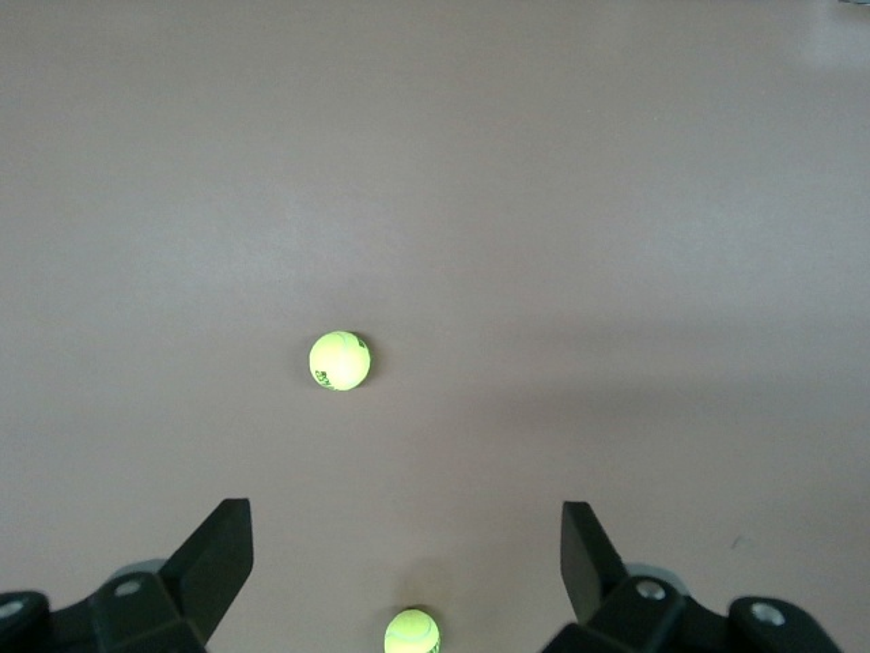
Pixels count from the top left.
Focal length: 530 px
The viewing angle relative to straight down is 5°.
